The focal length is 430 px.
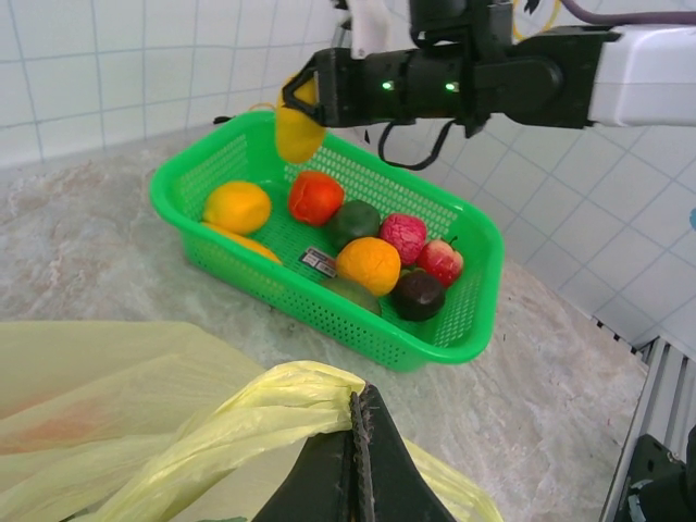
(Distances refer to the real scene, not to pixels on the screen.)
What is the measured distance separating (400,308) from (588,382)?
0.274 meters

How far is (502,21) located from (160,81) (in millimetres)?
486

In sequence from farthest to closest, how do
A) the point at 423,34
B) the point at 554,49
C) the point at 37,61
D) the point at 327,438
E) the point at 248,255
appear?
the point at 37,61, the point at 248,255, the point at 423,34, the point at 554,49, the point at 327,438

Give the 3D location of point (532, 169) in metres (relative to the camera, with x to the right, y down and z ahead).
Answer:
(0.302, -0.153, 0.690)

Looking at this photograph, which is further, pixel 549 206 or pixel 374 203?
pixel 549 206

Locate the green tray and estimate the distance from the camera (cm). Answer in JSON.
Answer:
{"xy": [468, 326], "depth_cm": 43.7}

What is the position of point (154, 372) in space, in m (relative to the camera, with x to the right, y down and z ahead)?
(-0.163, 0.093, 0.361)

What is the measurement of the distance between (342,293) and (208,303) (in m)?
0.145

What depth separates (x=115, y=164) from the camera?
0.558 m

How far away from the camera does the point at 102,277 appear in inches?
17.38

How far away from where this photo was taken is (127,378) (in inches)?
13.82

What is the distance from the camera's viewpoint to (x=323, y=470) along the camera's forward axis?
6.1cm

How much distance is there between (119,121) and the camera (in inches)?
23.32

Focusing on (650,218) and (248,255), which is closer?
(248,255)

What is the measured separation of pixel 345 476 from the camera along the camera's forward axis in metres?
0.060

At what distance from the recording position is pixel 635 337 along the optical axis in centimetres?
68.5

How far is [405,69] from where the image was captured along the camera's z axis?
339 mm

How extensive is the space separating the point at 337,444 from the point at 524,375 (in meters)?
0.520
